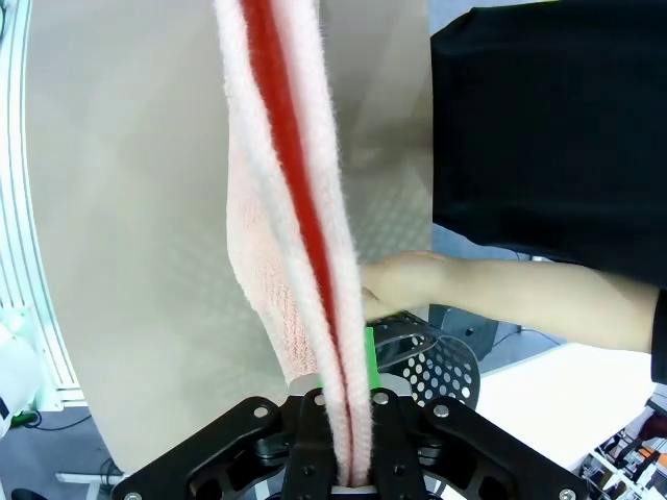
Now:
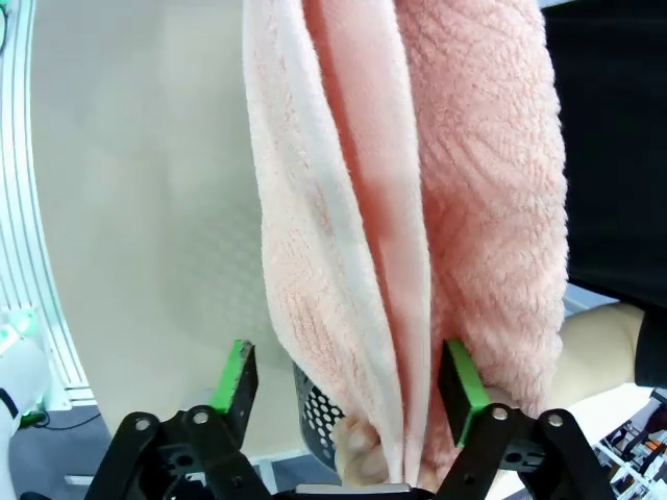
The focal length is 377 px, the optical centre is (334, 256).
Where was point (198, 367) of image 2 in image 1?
[193, 371]
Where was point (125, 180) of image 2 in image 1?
[121, 177]
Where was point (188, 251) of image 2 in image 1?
[184, 252]
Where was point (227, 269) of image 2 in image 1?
[225, 271]
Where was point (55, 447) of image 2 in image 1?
[47, 446]
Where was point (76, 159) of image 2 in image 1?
[71, 155]
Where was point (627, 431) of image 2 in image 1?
[621, 438]
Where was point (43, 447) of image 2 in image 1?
[34, 445]
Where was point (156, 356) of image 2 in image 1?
[150, 359]
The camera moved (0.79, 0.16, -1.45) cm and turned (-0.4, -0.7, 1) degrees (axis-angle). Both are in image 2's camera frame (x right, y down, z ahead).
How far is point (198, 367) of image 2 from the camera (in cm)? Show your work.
In image 1: (193, 371)
Lens distortion: too large to triangulate
Depth: about 55.1 cm
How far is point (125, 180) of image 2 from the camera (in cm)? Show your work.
In image 1: (121, 177)
Lens distortion: too large to triangulate
Depth: about 45.1 cm
